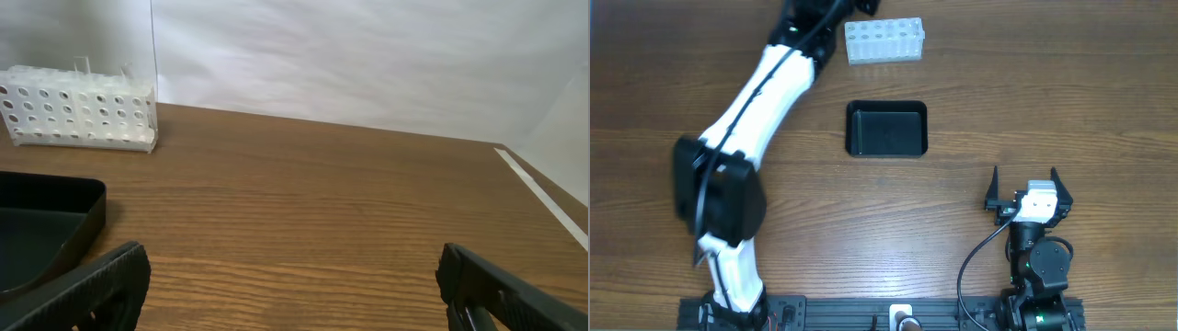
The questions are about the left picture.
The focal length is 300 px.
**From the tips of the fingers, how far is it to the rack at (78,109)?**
About 43.8 centimeters

